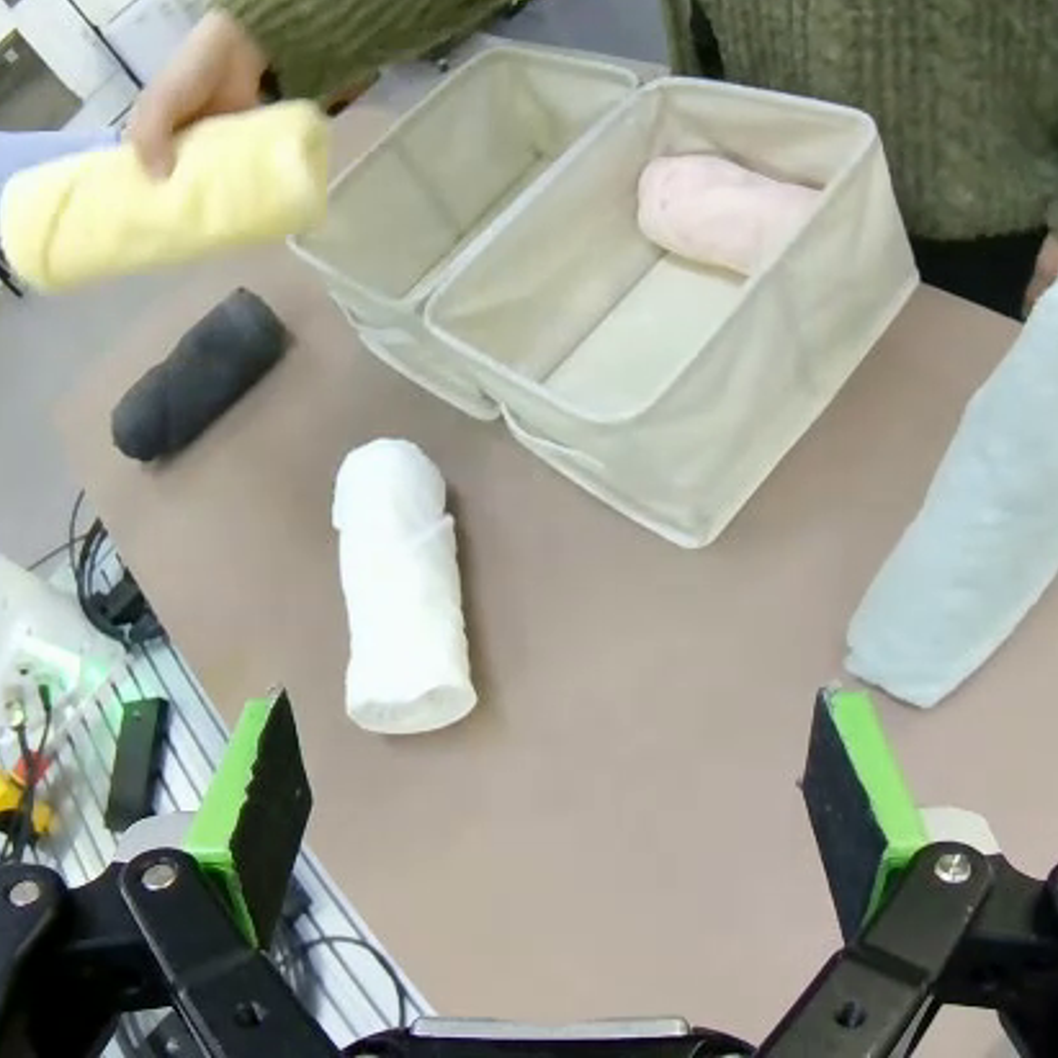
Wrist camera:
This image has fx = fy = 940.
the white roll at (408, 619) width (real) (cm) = 8
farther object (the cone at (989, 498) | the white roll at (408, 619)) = white roll
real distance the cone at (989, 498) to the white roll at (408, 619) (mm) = 357
